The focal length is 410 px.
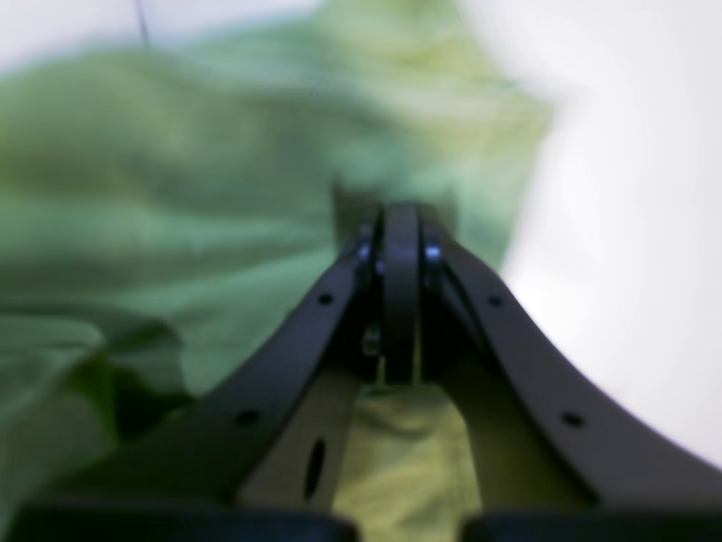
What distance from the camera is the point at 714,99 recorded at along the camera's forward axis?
12.1 centimetres

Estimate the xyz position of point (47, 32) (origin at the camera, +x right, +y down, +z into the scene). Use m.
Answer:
(-0.082, -0.063, 0.117)

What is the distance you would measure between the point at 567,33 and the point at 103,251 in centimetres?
15.6

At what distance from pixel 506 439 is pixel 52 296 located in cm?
13.9

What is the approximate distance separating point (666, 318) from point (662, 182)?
0.054m

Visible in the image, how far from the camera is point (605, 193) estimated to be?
0.132 meters

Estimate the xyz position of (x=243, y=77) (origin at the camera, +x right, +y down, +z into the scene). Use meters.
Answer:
(-0.033, -0.056, 0.123)

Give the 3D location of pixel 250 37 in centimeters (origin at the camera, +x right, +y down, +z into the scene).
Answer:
(-3.0, -6.6, 12.0)

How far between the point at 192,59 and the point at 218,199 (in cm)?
4.0

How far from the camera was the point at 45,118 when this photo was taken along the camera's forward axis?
12.6 cm

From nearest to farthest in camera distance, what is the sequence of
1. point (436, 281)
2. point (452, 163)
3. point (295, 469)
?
1. point (295, 469)
2. point (436, 281)
3. point (452, 163)

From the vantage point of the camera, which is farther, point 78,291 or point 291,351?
point 78,291

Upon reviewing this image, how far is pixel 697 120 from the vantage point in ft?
0.403

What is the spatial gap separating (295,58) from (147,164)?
0.178 feet

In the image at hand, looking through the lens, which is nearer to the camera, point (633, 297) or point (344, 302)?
point (344, 302)

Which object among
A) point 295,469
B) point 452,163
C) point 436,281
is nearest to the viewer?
point 295,469

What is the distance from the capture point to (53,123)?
0.126 m

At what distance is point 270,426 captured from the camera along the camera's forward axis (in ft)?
0.191

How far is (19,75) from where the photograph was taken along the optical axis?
4.80 inches

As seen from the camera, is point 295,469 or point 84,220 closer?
point 295,469

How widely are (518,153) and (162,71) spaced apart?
108mm

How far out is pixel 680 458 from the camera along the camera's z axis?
4.7 cm

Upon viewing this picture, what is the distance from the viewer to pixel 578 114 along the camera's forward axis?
12.3 centimetres
